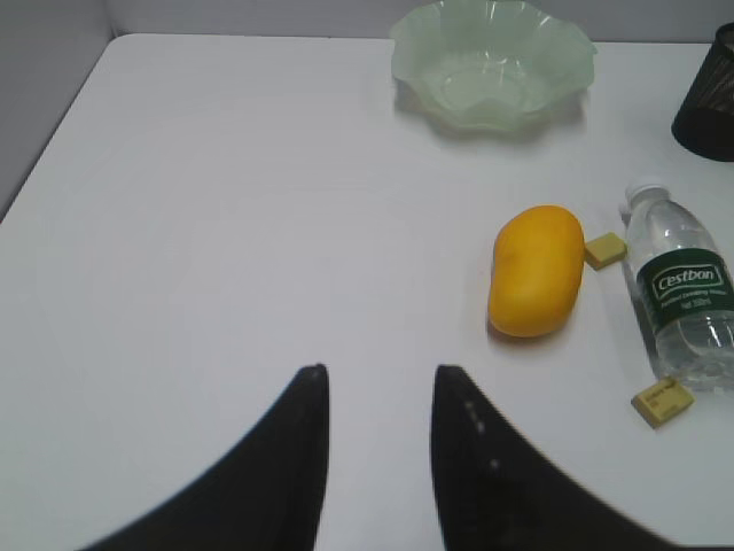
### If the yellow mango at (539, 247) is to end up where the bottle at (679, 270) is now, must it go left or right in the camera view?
right

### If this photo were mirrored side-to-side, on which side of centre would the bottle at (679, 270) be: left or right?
left

